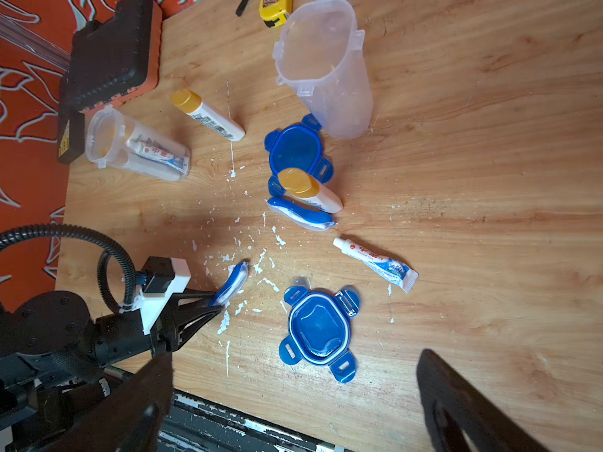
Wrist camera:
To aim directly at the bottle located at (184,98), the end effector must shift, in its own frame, up.
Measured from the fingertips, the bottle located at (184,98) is 0.345 m away.
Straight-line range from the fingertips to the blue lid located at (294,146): 0.326 m.
